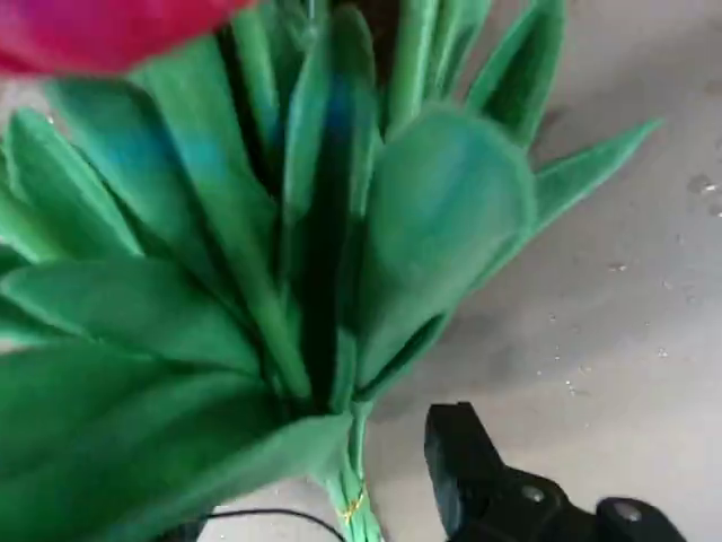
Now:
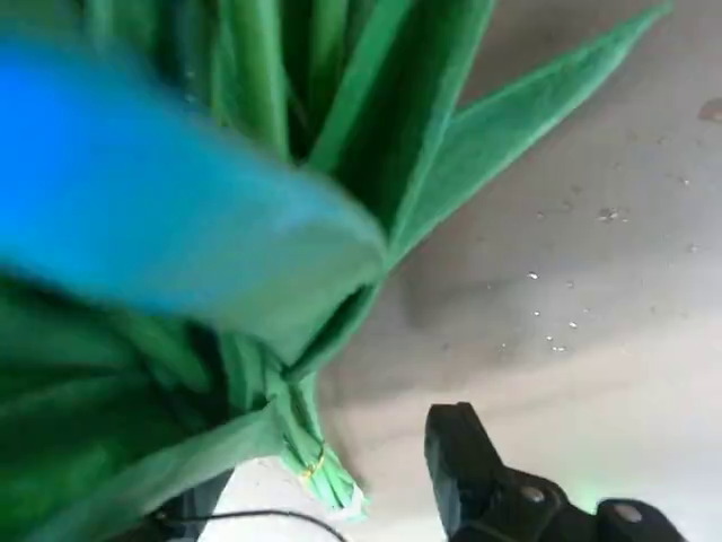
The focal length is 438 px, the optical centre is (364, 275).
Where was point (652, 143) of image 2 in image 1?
[651, 208]
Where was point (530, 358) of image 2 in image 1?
[551, 400]
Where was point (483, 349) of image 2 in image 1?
[508, 389]
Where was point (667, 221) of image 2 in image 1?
[667, 273]
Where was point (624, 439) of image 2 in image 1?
[640, 493]
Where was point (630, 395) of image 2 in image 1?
[643, 443]
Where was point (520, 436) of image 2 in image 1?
hidden
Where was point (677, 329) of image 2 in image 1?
[683, 375]
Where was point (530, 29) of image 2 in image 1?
[555, 119]
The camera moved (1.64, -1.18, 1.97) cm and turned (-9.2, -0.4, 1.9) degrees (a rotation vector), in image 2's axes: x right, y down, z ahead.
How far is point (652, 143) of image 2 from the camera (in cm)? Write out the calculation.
In image 1: (651, 208)
Lens distortion: small
Corrected for the turn = (651, 208) rotated by (9.2, 0.4, -1.9) degrees = (664, 123)
Shift in y = 123 - 143 = -20 px
Pixels from centre = 123 - 275 = -152 px
Depth = (focal length * move down - pixels from centre * move ahead) / shift = (438 * (-1.18) - (-152) * 1.97) / (-20) = (-516.84 - (-299.44)) / (-20) = -217.4 / (-20) = 10.9 cm
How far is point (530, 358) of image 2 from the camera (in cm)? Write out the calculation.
In image 1: (551, 400)
Lens distortion: small
Corrected for the turn = (551, 400) rotated by (9.2, 0.4, -1.9) degrees = (552, 321)
Shift in y = 321 - 358 = -37 px
Pixels from centre = 321 - 275 = 46 px
Depth = (focal length * move down - pixels from centre * move ahead) / shift = (438 * (-1.18) - 46 * 1.97) / (-37) = (-516.84 - 90.62) / (-37) = -607.46 / (-37) = 16.4 cm
